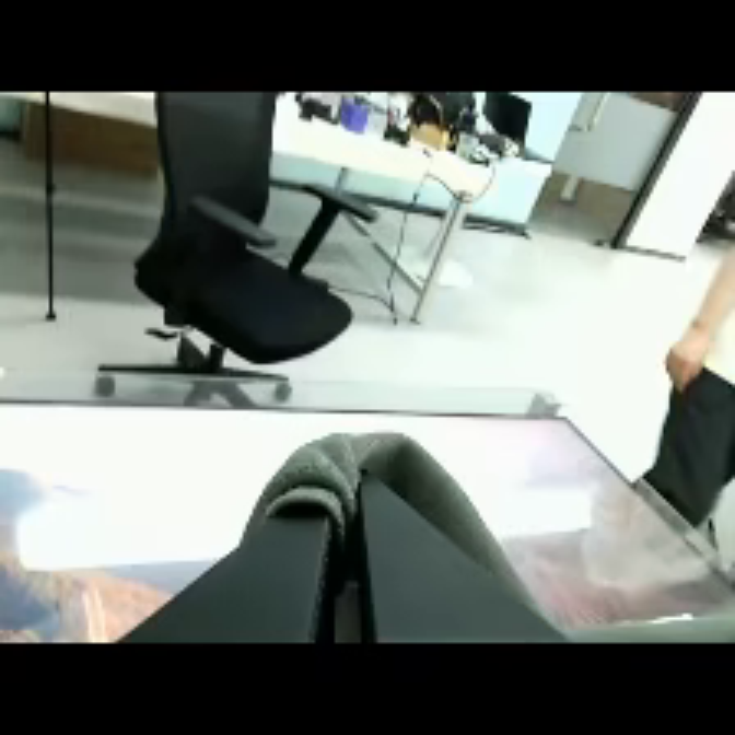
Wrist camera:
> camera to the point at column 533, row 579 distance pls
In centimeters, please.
Roughly 98 cm
